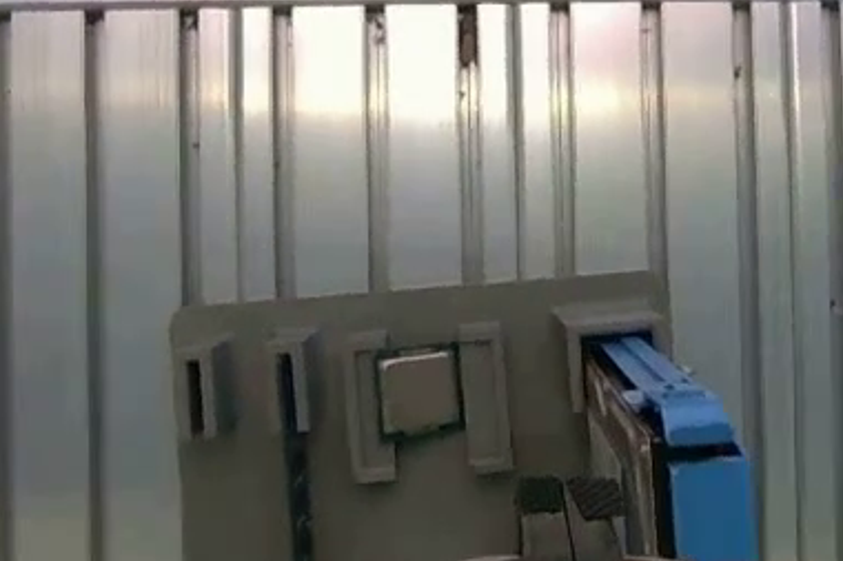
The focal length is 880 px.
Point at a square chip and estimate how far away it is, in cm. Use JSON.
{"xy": [420, 393], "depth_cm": 35.7}
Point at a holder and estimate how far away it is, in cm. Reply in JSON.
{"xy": [245, 519], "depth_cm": 36.2}
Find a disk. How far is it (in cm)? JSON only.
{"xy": [677, 464], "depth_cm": 21.9}
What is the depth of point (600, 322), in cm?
33.3
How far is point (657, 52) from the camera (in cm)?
38.8
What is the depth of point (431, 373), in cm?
35.8
